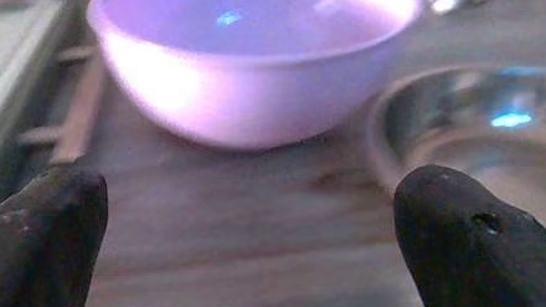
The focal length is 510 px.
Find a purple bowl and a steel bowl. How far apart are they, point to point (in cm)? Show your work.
Purple bowl: at (253, 44), depth ~ 26.3 cm
Steel bowl: at (501, 131), depth ~ 21.3 cm
Difference across the image ~ 11.3 cm
Depth difference = 26.3 - 21.3 = 5.0 cm
Straight-line distance = sqrt(difference across the image**2 + depth difference**2) = sqrt(11.3**2 + 5.0**2) = 12.4 cm
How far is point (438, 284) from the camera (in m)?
0.082
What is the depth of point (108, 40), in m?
0.191
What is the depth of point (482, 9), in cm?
36.7
